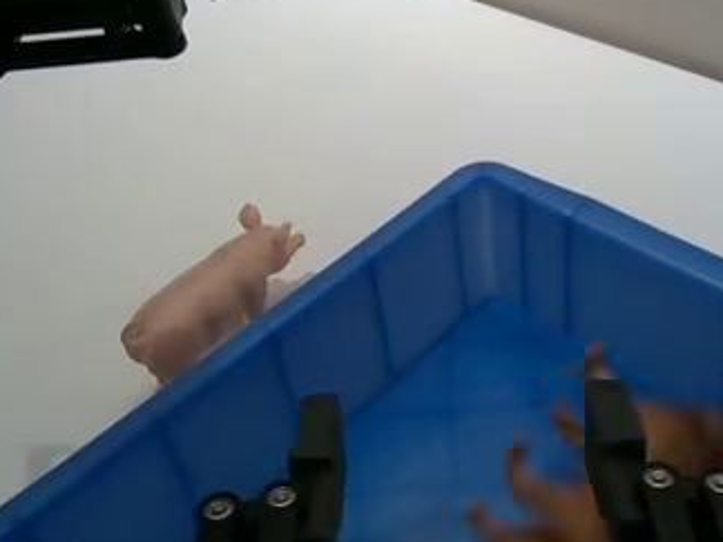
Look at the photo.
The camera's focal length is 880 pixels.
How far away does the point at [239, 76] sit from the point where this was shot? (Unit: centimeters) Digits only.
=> 57.0
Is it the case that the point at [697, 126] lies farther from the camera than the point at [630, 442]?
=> Yep
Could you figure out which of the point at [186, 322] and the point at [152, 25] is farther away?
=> point at [186, 322]
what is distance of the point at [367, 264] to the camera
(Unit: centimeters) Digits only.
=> 32.6
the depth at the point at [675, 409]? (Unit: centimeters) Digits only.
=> 32.3
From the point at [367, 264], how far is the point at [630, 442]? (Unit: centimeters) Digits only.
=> 17.8
